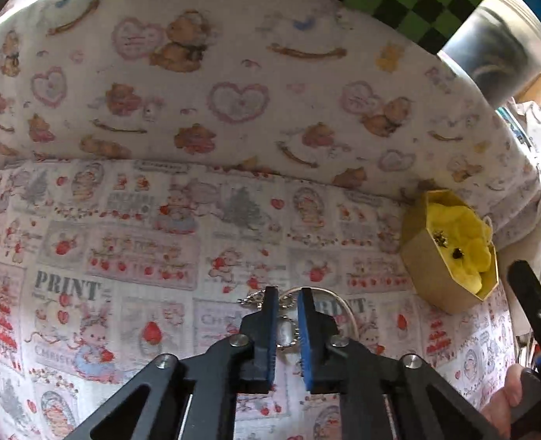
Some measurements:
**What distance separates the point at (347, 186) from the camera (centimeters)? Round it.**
21 cm.

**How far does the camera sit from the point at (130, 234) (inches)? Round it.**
5 in.

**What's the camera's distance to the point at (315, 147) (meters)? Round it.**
0.17 m.

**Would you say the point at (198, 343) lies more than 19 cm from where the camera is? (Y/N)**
N.

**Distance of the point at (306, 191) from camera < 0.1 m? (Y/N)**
N.

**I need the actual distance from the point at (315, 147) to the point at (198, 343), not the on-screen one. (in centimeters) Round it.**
15 cm.

